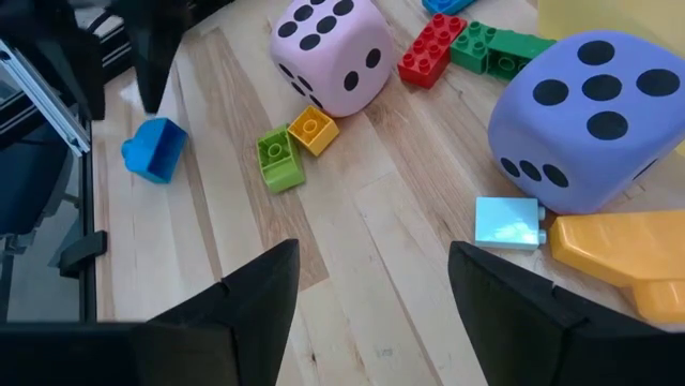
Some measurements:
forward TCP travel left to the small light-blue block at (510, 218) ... 0.115 m.
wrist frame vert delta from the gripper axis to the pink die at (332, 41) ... Up by 0.072 m.
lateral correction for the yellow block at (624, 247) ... Right.
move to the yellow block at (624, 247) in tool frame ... Right by 0.144 m, then down by 0.038 m, then forward by 0.073 m.
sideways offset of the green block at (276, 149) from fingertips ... Left by 0.072 m.
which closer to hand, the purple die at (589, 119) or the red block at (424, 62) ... The purple die.
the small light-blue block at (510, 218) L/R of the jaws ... Right.
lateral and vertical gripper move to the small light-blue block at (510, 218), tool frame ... Right by 0.100 m, then down by 0.040 m.
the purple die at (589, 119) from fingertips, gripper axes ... Right by 0.114 m, then up by 0.030 m, then forward by 0.083 m.
